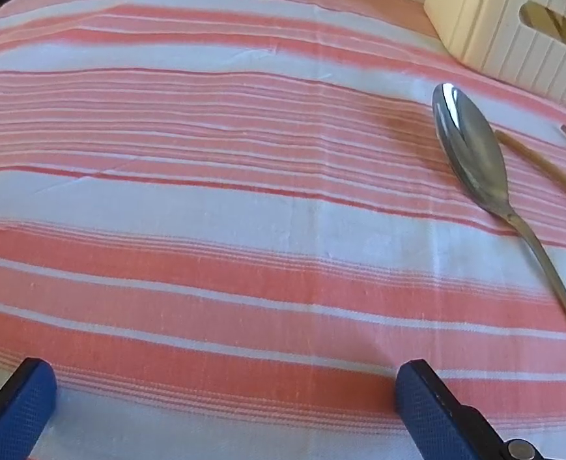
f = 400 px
- measured distance the spot at pixel (x=252, y=410) to the striped cloth at (x=162, y=183): 89 mm
- measured distance the spot at pixel (x=283, y=401) to the spot at pixel (x=197, y=350): 29 mm
- measured distance the spot at pixel (x=385, y=68) to the spot at pixel (x=24, y=98): 204 mm
- measured distance the spot at pixel (x=392, y=36) to the spot at pixel (x=88, y=122): 205 mm
- closer: the spot at pixel (x=283, y=401) or the striped cloth at (x=162, y=183): the spot at pixel (x=283, y=401)
